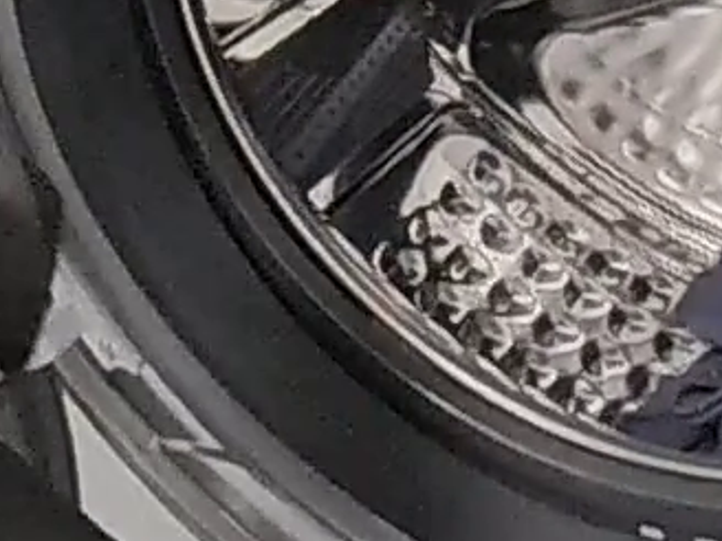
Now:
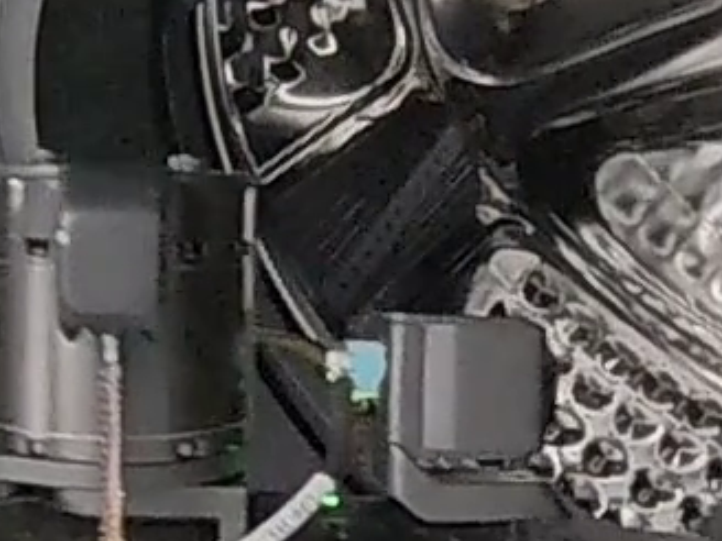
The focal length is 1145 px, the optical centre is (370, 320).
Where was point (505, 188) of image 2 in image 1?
[452, 71]
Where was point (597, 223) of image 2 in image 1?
[544, 106]
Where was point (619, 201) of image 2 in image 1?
[565, 85]
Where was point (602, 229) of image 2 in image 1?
[548, 113]
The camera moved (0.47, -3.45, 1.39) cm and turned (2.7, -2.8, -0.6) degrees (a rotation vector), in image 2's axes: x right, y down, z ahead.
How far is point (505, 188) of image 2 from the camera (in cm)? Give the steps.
Same point in image 1: (452, 71)
Lens distortion: small
With the camera's turn undone = (452, 71) rotated by (-2.7, 2.8, 0.6) degrees = (510, 127)
Disparity in y = 127 - 188 = -61 px
Pixels from centre = 127 - 320 = -193 px
Depth = (focal length * move down - pixels from centre * move ahead) / disparity = (1145 * (-3.45) - (-193) * 1.39) / (-61) = (-3950.25 - (-268.27)) / (-61) = -3681.98 / (-61) = 60.4 cm
